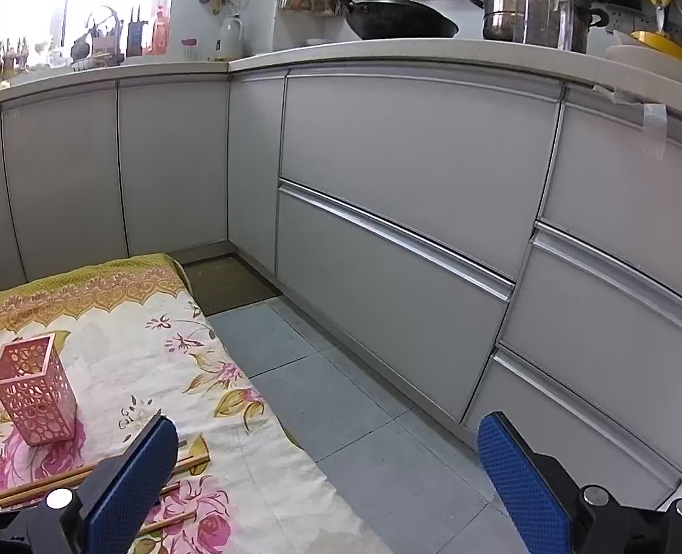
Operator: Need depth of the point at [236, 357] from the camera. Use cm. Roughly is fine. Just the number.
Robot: 95
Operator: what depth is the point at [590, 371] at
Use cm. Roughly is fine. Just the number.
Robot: 47
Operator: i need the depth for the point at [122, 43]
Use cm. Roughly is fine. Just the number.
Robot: 123
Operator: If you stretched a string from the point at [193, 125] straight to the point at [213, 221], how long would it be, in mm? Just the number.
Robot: 390
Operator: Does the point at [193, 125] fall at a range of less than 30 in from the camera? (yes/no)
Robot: No
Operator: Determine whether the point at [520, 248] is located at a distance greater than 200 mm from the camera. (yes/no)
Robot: Yes
